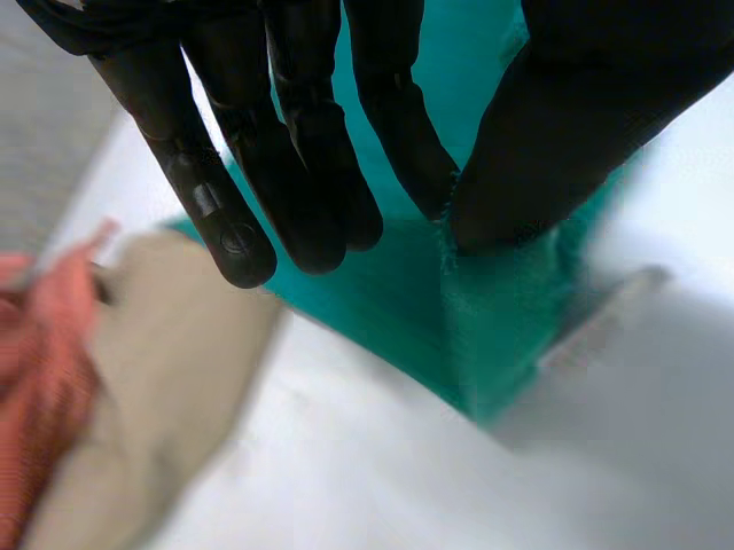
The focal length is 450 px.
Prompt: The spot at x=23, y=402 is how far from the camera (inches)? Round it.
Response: approximately 11 in

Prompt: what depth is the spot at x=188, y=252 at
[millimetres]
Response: approximately 288 mm

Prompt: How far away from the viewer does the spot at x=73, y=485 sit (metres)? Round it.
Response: approximately 0.25 m

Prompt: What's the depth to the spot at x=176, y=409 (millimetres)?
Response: approximately 243 mm

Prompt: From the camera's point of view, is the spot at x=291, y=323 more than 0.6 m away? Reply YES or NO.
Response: NO

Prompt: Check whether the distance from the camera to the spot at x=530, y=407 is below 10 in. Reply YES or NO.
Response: YES

